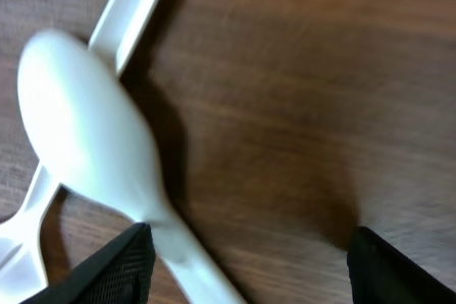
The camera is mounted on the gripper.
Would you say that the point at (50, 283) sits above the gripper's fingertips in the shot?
No
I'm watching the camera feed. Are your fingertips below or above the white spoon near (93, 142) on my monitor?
Below
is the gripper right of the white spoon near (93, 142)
Yes
